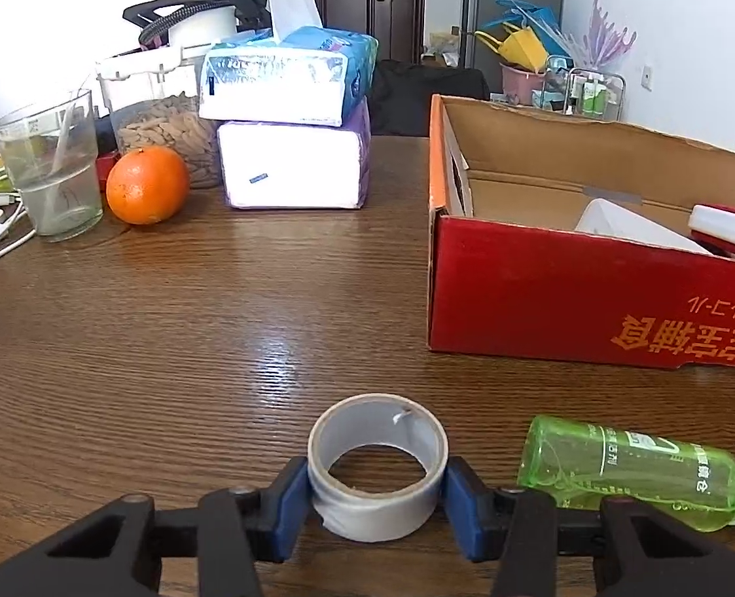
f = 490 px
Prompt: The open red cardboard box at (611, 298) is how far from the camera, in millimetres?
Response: 189 millimetres

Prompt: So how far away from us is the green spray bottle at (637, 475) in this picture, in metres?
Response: 0.134 metres

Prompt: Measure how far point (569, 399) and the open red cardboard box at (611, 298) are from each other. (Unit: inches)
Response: 1.9 inches

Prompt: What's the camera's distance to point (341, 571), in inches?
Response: 5.5 inches

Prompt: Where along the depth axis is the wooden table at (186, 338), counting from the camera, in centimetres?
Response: 23.4 centimetres

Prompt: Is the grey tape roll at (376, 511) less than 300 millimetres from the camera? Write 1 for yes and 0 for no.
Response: 1

